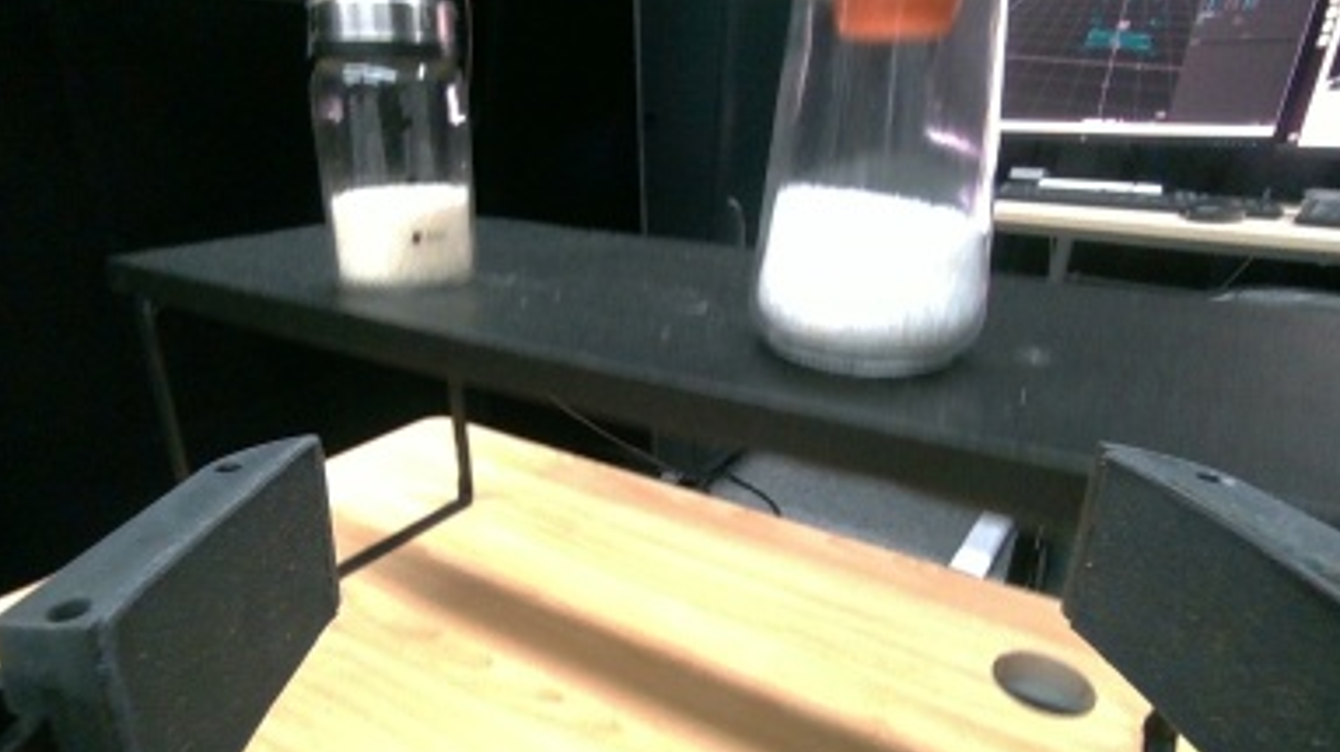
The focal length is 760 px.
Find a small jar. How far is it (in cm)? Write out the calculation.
Location: (393, 138)
Opposite edges: (317, 139), (471, 135)
Span in the image = √((471 − 317)² + (139 − 135)²) = 154 px
True span ≈ 5.9 cm
Distance = focal length × true span / span in the image = 760 × 5.9 / 154 = 29.1 cm
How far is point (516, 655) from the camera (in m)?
0.33
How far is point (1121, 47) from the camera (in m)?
1.59
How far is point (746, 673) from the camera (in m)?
0.32
